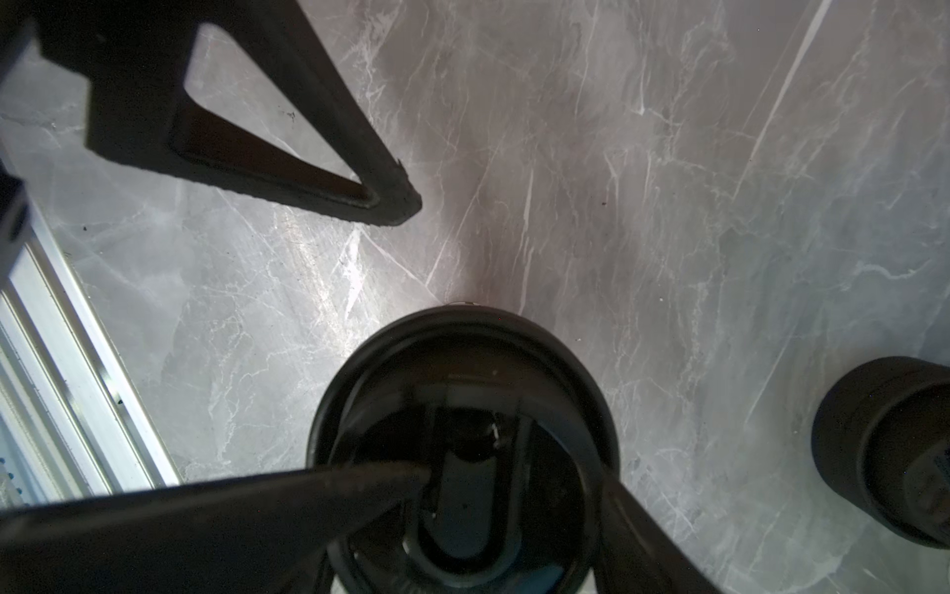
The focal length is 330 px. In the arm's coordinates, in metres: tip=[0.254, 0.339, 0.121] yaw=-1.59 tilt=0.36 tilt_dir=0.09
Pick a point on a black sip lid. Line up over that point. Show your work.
Black sip lid: at (462, 437)
Spot straight below the gripper: (467, 354)
Error right in the image ≈ 0.002 m
Error up in the image ≈ 0.019 m (measured parallel to the ground, though from here the point appears below the landing spot)
Image right, in the arm's axes = (cos(yaw), sin(yaw)) = (cos(-1.59), sin(-1.59)) = (-0.019, -1.000)
Image up, in the arm's axes = (-sin(yaw), cos(yaw)) = (1.000, -0.019)
Move = error right × image right + error up × image up = 0.002 × (-0.019, -1.000) + 0.019 × (1.000, -0.019) = (0.019, -0.002) m
Goal = tip + move = (0.254, 0.339) + (0.019, -0.002) = (0.273, 0.337) m
Length of the move = √(0.019² + (-0.002)²) = 0.019 m
Lined up to begin with (within 0.02 m)? 0.019 < 0.02, so yes
